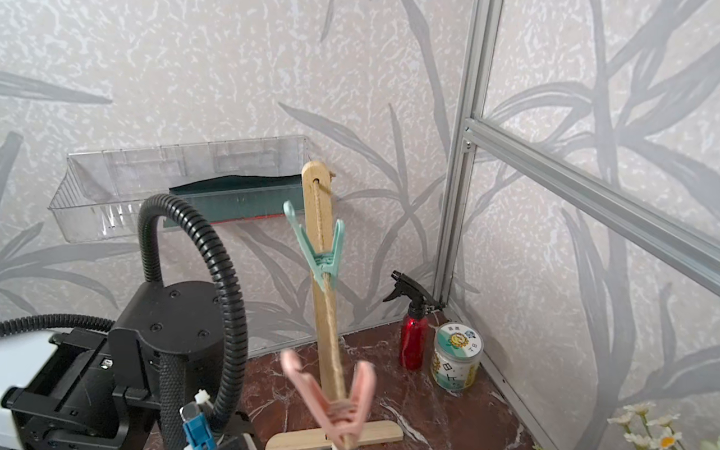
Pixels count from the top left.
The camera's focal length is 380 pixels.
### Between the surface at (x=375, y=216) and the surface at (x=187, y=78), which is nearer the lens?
surface at (x=187, y=78)

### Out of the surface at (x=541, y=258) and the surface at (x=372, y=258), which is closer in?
surface at (x=541, y=258)

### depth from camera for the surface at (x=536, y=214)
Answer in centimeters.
61.4

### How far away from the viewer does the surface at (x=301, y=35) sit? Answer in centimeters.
56.9

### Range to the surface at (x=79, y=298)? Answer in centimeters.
63.4

